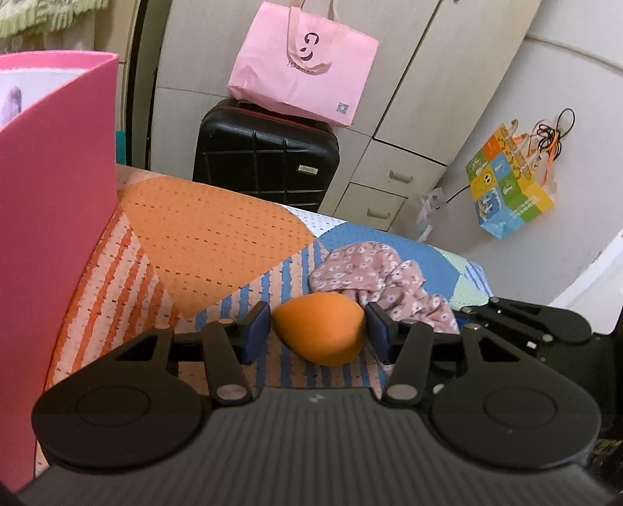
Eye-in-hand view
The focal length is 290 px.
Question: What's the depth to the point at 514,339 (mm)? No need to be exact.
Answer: 140

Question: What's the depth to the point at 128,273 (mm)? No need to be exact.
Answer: 143

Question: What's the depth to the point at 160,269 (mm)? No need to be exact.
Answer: 154

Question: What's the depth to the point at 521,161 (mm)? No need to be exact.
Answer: 557

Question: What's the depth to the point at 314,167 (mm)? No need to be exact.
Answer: 670

